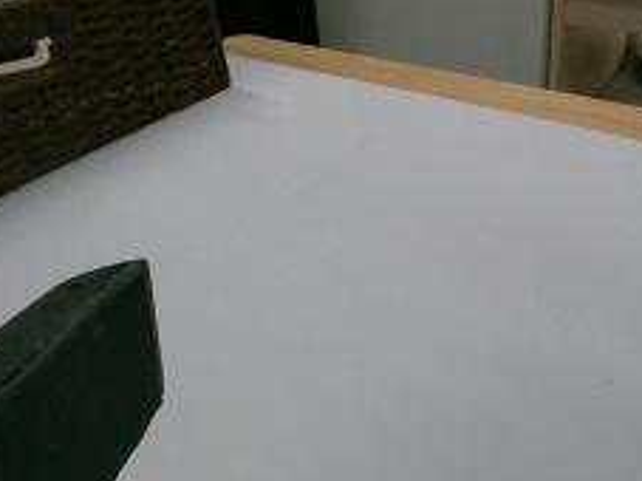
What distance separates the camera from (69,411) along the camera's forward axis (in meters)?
0.074

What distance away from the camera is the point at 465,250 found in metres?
0.344

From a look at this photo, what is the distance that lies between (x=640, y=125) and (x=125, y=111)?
1.364 feet

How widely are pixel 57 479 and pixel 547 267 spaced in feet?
0.956

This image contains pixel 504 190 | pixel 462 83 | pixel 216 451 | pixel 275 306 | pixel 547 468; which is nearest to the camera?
pixel 547 468

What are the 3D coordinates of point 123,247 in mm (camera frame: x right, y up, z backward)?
(-121, -4, -400)

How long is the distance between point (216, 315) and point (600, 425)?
0.196 m

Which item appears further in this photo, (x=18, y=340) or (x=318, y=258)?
(x=318, y=258)

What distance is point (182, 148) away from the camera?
1.649 ft

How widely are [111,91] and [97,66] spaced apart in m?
0.023

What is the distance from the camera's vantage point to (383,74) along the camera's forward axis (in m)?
0.614

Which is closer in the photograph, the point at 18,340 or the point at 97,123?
the point at 18,340

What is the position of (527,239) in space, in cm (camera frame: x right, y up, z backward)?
(11.9, 0.1, -34.2)

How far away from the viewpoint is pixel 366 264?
34.7 cm

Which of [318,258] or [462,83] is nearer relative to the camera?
[318,258]

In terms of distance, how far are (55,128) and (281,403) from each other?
0.314 m

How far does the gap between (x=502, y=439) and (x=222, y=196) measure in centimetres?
26.3

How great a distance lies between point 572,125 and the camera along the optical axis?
0.478m

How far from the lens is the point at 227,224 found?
0.404m

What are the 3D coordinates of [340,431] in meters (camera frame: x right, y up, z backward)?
(0.009, -0.080, -0.259)

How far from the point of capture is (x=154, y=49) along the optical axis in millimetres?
522

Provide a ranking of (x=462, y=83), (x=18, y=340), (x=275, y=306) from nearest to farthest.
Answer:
(x=18, y=340) → (x=275, y=306) → (x=462, y=83)

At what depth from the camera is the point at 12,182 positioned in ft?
1.559
